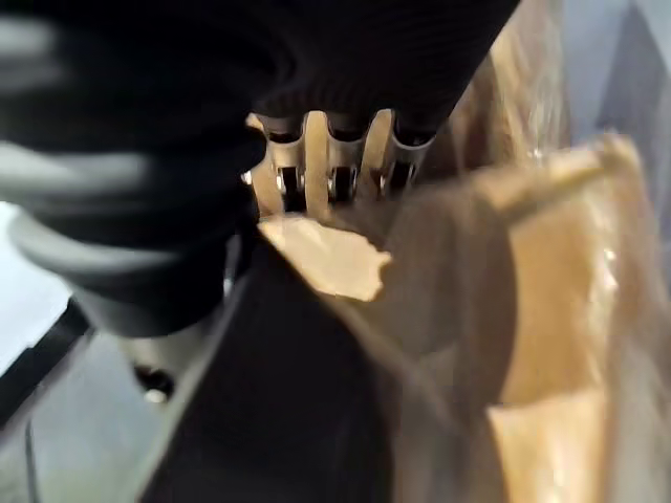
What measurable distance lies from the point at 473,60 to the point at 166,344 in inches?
3.49

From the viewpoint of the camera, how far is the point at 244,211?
0.071m

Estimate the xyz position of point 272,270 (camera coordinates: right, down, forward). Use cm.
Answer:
(-1.3, 0.1, 8.8)

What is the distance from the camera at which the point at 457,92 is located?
0.081m

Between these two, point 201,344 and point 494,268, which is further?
point 494,268

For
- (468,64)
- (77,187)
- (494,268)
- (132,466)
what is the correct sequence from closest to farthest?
1. (77,187)
2. (468,64)
3. (132,466)
4. (494,268)

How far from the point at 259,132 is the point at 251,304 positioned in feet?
0.127

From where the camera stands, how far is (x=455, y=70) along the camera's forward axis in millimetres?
71

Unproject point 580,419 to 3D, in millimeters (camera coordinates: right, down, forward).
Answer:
(89, 52, 113)

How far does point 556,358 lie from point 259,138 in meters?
0.126

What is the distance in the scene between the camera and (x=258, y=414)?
7.4cm

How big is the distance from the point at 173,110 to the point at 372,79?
0.141 feet

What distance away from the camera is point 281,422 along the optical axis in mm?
77

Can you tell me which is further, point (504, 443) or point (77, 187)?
point (504, 443)

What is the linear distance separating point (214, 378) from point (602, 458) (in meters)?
0.126

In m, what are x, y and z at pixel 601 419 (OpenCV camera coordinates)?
(0.095, 0.052, 0.112)

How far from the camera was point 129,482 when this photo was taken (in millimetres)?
87

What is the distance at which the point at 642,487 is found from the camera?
10.1 centimetres

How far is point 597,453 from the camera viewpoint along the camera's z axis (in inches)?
4.25

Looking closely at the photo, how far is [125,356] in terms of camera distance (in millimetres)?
78

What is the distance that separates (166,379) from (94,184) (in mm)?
46

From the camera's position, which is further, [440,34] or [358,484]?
[358,484]

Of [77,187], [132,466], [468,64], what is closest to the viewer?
[77,187]
